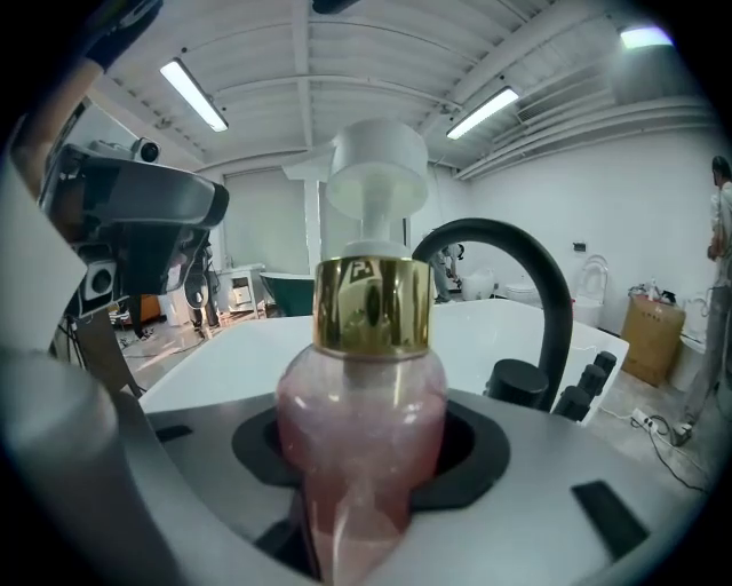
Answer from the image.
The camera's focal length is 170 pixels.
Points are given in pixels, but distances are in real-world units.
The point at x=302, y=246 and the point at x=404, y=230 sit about two hundred eleven centimetres from each other.
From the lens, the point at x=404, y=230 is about three hundred fifty-one centimetres away.
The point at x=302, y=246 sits three hundred eleven centimetres from the camera.
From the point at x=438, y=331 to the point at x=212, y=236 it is three hundred eighty-four centimetres.
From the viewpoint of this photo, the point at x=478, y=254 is three hundred fifty-three centimetres away.
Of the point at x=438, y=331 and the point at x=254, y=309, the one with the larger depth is the point at x=254, y=309.
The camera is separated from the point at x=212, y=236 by two hundred forty-five centimetres.
